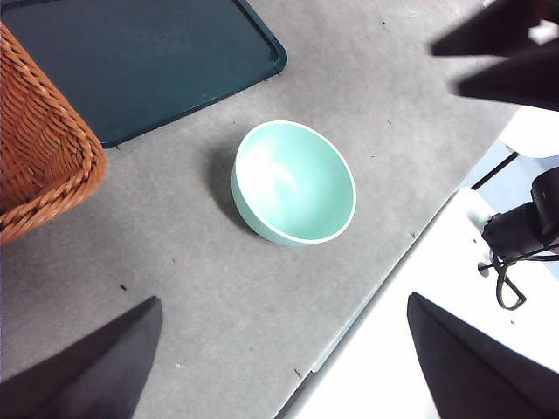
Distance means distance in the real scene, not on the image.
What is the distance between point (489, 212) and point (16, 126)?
549mm

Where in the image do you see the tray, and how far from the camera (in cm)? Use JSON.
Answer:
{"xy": [140, 61], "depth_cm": 38.6}

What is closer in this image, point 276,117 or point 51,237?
point 51,237

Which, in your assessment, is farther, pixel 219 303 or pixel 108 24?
pixel 108 24

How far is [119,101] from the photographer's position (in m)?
0.358

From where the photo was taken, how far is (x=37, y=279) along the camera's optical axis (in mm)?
281

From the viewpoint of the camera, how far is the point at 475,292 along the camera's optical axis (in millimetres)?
477

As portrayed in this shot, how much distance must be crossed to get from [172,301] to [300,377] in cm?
12.7

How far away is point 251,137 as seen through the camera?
1.166ft

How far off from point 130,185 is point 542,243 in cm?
44.4

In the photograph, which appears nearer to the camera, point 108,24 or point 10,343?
point 10,343

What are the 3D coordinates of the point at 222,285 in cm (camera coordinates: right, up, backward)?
(-5.5, -6.5, -34.1)

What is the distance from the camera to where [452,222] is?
509mm

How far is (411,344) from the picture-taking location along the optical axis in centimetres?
40.6

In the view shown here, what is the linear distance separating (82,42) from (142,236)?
19.3 cm

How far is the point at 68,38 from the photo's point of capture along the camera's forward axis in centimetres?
36.0

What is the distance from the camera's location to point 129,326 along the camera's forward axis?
10.0 cm

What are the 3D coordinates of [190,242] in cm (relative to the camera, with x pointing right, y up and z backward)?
(-8.2, -2.8, -34.3)

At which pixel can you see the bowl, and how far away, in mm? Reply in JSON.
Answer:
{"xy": [294, 182], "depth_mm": 418}
